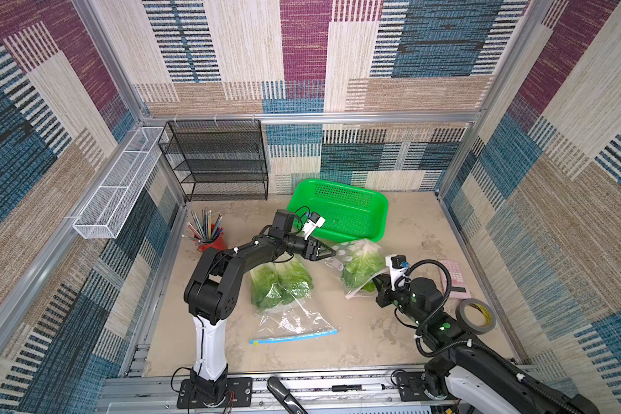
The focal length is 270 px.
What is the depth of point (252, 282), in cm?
87.2
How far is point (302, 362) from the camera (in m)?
0.799
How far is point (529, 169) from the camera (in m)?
0.778
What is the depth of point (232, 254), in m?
0.595
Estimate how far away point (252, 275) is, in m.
0.878
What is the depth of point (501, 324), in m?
0.915
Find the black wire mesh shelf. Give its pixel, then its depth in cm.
(211, 160), 111.4 cm
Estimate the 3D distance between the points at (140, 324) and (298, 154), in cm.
84.8
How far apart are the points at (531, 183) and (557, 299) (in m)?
0.318
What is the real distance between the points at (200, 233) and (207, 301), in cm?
48.8
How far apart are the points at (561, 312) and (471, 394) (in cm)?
35.4
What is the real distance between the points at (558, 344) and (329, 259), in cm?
64.0
